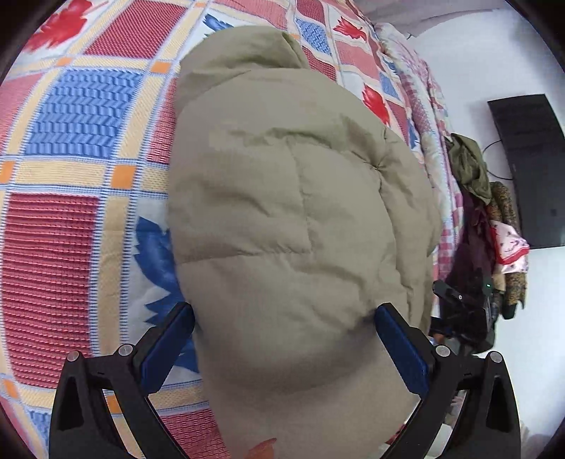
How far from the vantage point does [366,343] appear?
0.348ft

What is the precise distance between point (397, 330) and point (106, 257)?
0.18 m

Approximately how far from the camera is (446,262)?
51.5 cm

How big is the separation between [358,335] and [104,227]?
0.582ft

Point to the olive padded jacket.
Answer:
(289, 212)

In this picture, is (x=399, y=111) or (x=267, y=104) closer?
(x=267, y=104)

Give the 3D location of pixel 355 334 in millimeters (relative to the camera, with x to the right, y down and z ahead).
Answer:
(38, 49, 104)

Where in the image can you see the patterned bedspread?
(70, 247)

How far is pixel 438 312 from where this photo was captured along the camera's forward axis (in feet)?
1.52

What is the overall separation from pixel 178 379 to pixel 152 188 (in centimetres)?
15.0

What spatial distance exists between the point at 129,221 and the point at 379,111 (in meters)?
0.47

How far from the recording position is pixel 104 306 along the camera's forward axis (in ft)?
0.36

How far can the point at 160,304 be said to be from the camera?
0.14m

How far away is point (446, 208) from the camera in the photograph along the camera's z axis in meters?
0.52

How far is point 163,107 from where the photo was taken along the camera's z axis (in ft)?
0.47

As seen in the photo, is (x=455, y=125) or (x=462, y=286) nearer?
(x=462, y=286)

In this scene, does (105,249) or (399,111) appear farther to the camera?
(399,111)

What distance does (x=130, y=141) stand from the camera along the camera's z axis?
0.13 metres

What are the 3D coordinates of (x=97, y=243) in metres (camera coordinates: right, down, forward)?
(-0.130, 0.002, 0.110)
